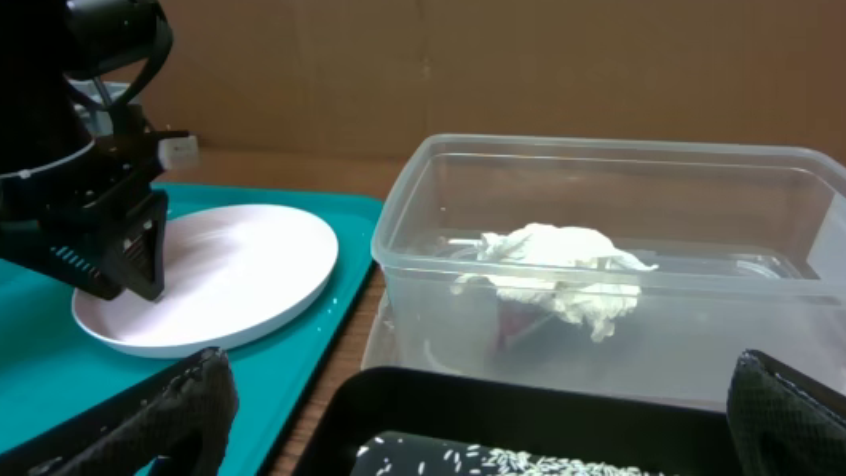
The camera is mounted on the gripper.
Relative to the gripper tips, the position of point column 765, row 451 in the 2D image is lower.
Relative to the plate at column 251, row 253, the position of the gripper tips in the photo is lower.
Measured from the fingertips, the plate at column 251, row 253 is 15.7 inches away.
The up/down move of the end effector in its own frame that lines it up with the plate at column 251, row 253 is 6.5 inches down.
